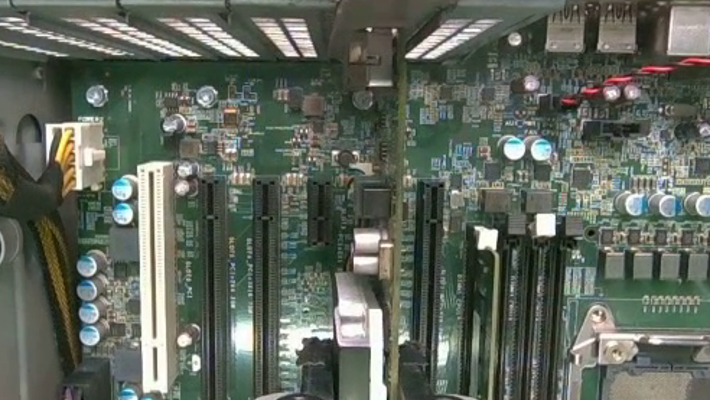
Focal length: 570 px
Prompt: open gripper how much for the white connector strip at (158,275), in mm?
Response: 13

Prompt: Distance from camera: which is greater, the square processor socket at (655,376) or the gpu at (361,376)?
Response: square processor socket

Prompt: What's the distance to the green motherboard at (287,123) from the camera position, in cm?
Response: 21.5

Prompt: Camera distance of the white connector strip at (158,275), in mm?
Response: 210

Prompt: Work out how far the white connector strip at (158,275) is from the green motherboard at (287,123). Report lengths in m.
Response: 0.074

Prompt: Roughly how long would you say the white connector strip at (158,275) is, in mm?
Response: 87

